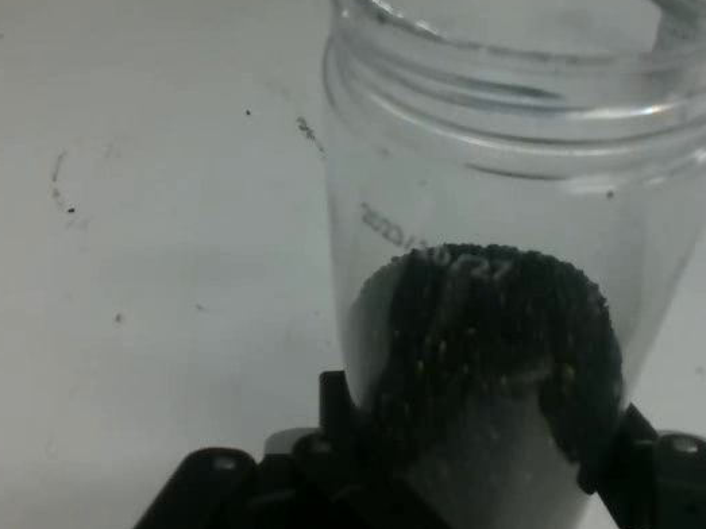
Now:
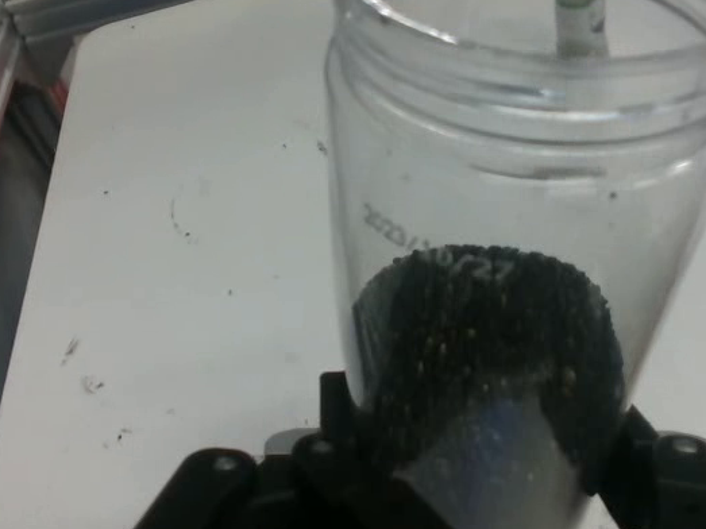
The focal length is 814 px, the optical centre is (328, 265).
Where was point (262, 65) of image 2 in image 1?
[236, 1]
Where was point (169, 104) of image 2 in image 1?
[91, 23]
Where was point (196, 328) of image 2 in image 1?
[45, 370]
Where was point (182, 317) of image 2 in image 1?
[27, 346]
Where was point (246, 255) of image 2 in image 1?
[158, 262]
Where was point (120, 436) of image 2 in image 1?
out of view
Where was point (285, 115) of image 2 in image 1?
[257, 71]
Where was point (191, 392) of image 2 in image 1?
[5, 489]
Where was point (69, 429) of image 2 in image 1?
out of view
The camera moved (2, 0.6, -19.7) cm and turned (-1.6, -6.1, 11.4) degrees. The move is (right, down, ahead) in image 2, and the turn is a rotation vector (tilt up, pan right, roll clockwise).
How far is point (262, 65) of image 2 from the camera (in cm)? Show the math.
Match in image 1: (236, 1)
Lens distortion: small
Without the rotation = (236, 1) rotated by (1.6, 6.1, -11.4) degrees = (270, -7)
Parallax in y = -7 − 65 = -72 px
Pixels from centre = -7 − 265 = -272 px
Depth = (focal length × move down − pixels from centre × move ahead) ÷ parallax = (814 × 0.6 − (-272) × (-19.7)) ÷ (-72) = (488.4 − 5358.4) ÷ (-72) = -4870 ÷ (-72) = 67.6 cm
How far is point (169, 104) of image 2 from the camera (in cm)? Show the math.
Match in image 1: (91, 23)
Lens distortion: small
Without the rotation = (91, 23) rotated by (1.6, 6.1, -11.4) degrees = (136, 48)
Parallax in y = 48 − 104 = -56 px
Pixels from centre = 48 − 265 = -217 px
Depth = (focal length × move down − pixels from centre × move ahead) ÷ parallax = (814 × 0.6 − (-217) × (-19.7)) ÷ (-56) = (488.4 − 4274.9) ÷ (-56) = -3786.5 ÷ (-56) = 67.6 cm
